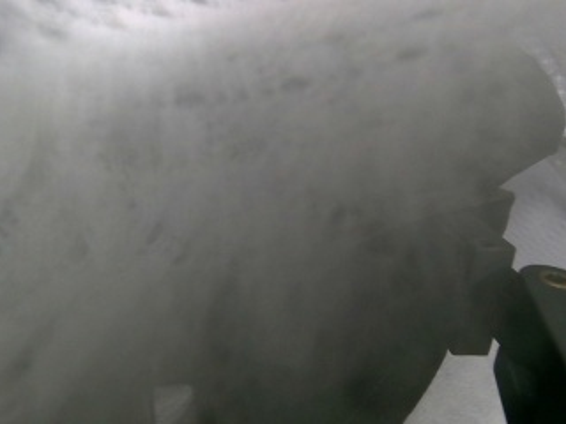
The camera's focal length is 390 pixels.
Distance from the point at (513,306) to the point at (563,294) (millimeters)? No need to be exact.
Answer: 9 mm
Distance from the point at (20,41) to the point at (561,352)?
a: 130 mm b: 65 mm c: 257 mm d: 33 mm
Answer: c: 257 mm
Distance from the point at (563,407) to the point at (520,384) (millimeters)? No need to be exact.
Answer: 12 mm
Compute the depth of the point at (20,41) in camera coordinates.
a: 1995 mm b: 929 mm c: 433 mm d: 202 mm
Answer: d: 202 mm
Depth reading at the point at (561,352)?
a: 89 mm b: 37 mm c: 57 mm
Answer: c: 57 mm
Assess if the point at (563,407) is at a larger distance from the camera than the point at (513,306).
a: No b: Yes
Answer: a: No
